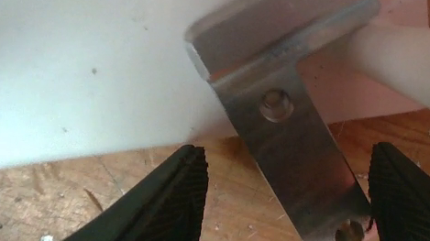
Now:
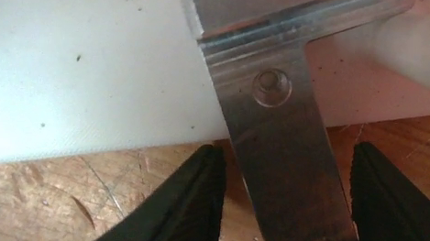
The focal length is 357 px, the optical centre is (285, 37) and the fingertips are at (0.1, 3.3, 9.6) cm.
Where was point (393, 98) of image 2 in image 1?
[370, 98]
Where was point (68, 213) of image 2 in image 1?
[81, 205]
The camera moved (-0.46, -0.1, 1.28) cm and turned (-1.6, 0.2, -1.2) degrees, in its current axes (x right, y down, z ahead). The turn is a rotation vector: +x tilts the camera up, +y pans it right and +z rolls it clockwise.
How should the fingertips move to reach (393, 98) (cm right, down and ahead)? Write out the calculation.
Match in image 1: (370, 98)
Lens distortion: small
Without the rotation = (370, 98) rotated by (1.6, -0.2, 1.2) degrees = (367, 89)
Shift in x = 367 - 393 = -26 px
Pixels from centre = 367 - 285 = 82 px
Depth = (focal length × move right - pixels from centre × move ahead) / shift = (357 × (-0.46) - 82 × 1.28) / (-26) = (-164.22 - 104.96) / (-26) = -269.18 / (-26) = 10.4 cm
Right of the camera = (x - centre x) × depth / focal length = (393 - 285) × 10.4 / 357 = 3.1 cm
Down from the camera = (y - centre y) × depth / focal length = (98 - 37) × 10.4 / 357 = 1.8 cm
From the fingertips = (right, down, depth) - fingertips = (3.1, 1.8, 10.4) - (0.1, 3.3, 9.6) = (3.0, -1.5, 0.8) cm
Would the fingertips close on that exact spot? maybe
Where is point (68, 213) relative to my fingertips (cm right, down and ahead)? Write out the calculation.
Match in image 1: (81, 205)
Lens distortion: small
Without the rotation = (81, 205) rotated by (1.6, -0.2, 1.2) degrees = (79, 189)
Shift in y = 189 - 213 = -24 px
Pixels from centre = 189 - 37 = 152 px
Depth = (focal length × move down - pixels from centre × move ahead) / shift = (357 × (-0.1) - 152 × 1.28) / (-24) = (-35.7 - 194.56) / (-24) = -230.26 / (-24) = 9.6 cm
Right of the camera = (x - centre x) × depth / focal length = (68 - 285) × 9.6 / 357 = -5.8 cm
Down from the camera = (y - centre y) × depth / focal length = (213 - 37) × 9.6 / 357 = 4.7 cm
From the fingertips = (right, down, depth) - fingertips = (-5.8, 4.7, 9.6) - (0.1, 3.3, 9.6) = (-5.9, 1.4, 0.0) cm
Would the fingertips close on that exact spot? no
